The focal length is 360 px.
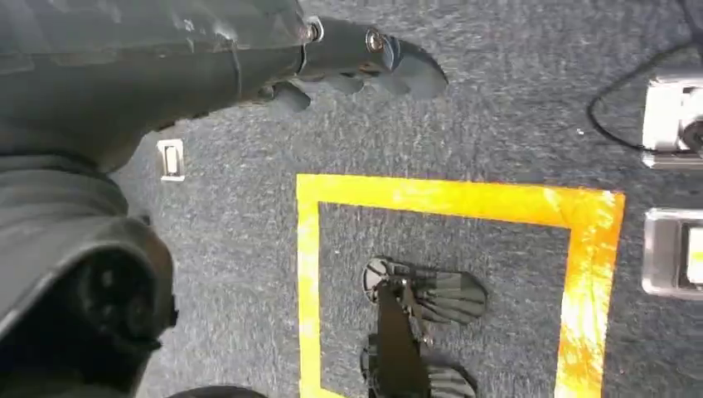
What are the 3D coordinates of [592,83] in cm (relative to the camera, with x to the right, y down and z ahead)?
(33.4, -16.3, 49.3)

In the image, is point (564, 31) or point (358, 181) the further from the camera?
point (358, 181)

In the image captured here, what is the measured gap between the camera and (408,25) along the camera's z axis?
624mm

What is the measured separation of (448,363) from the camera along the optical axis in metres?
0.661

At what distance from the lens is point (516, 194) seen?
56.3 centimetres

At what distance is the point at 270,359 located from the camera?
94.2 centimetres

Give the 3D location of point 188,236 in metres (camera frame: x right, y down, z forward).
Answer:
(-0.479, 0.106, 1.062)

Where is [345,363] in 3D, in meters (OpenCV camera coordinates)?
(-0.012, 0.365, 0.806)

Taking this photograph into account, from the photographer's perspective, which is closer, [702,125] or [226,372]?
[702,125]

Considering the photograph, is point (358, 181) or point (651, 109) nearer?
point (651, 109)

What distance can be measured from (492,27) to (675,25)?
21.9 cm

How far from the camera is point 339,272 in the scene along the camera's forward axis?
776mm

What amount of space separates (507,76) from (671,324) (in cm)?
41.0

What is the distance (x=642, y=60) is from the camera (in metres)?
0.464

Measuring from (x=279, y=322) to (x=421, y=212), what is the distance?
48.5cm

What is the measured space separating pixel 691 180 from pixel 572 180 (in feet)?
0.422

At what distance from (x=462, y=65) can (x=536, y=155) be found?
0.187 metres

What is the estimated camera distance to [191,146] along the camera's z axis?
998mm

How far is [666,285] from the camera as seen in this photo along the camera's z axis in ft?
1.550

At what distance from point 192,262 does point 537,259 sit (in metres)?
0.923

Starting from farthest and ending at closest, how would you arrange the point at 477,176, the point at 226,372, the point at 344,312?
the point at 226,372 > the point at 344,312 > the point at 477,176

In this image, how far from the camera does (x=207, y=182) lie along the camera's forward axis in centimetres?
97.9

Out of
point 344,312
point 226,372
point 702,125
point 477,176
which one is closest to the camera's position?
point 702,125
